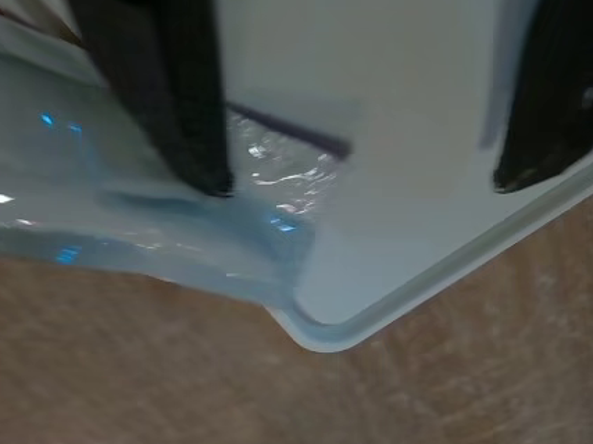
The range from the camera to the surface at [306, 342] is 14.6 cm.
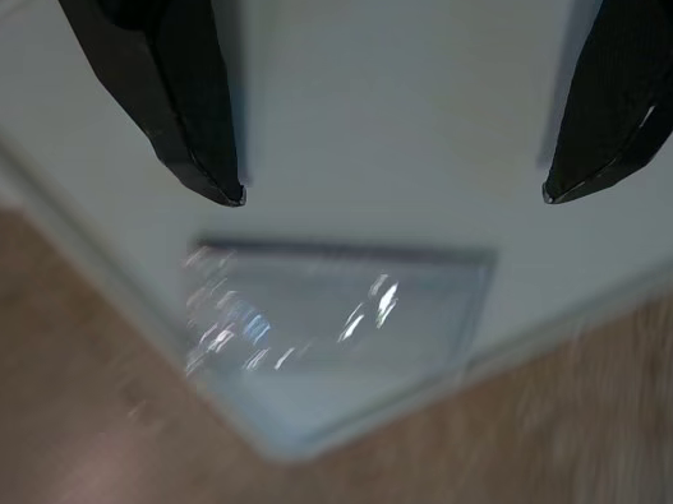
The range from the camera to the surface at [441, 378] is 13.4 cm.
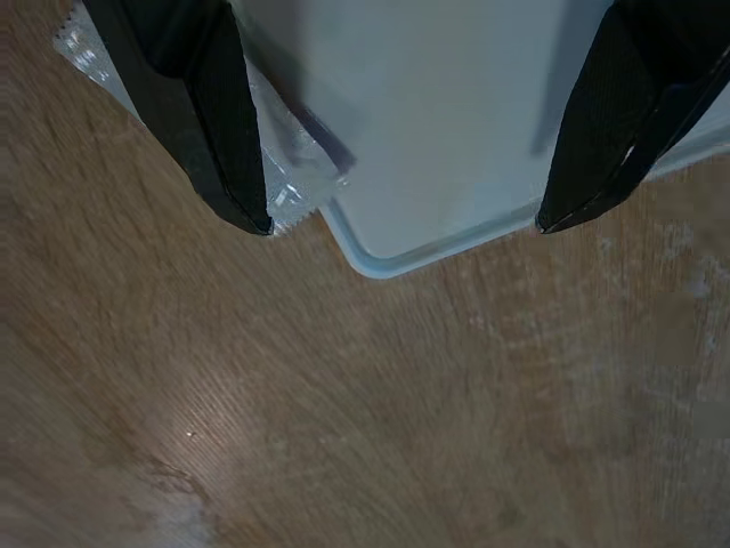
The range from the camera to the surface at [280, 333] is 17.7 cm.
